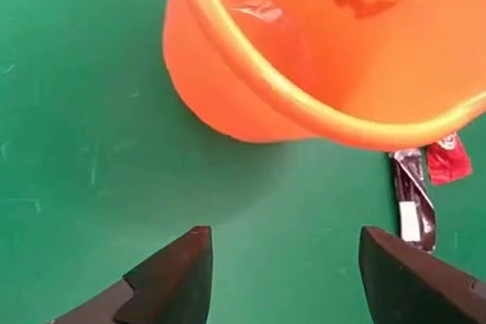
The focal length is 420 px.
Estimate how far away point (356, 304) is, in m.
0.294
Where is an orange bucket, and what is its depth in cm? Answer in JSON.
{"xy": [318, 50], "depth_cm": 28.0}
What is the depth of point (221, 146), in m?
0.268
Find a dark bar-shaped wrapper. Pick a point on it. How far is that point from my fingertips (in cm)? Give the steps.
Where the fingertips would meet: pixel (292, 248), depth ≈ 11.0 cm
Dark bar-shaped wrapper: pixel (417, 212), depth ≈ 31.2 cm
Forward = object depth - fingertip depth = 31.2 - 11.0 = 20.2 cm
Right of the fingertips ≈ 11.3 cm
Down from the fingertips ≈ 0.8 cm
Total distance = √(forward² + right² + down²) = √(20.2² + 11.3² + 0.8²) = 23.2 cm
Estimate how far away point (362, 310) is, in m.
0.296
